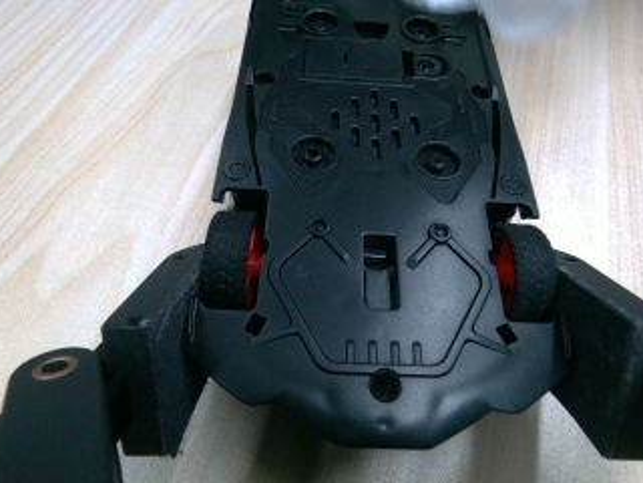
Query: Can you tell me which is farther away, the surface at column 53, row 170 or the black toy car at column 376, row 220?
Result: The surface at column 53, row 170
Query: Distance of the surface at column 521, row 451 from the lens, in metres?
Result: 0.09 m
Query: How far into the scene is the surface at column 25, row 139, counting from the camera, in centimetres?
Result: 15 cm
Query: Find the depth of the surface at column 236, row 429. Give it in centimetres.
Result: 10 cm
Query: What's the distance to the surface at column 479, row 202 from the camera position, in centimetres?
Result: 8 cm
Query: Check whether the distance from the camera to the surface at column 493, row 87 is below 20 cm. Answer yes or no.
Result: Yes
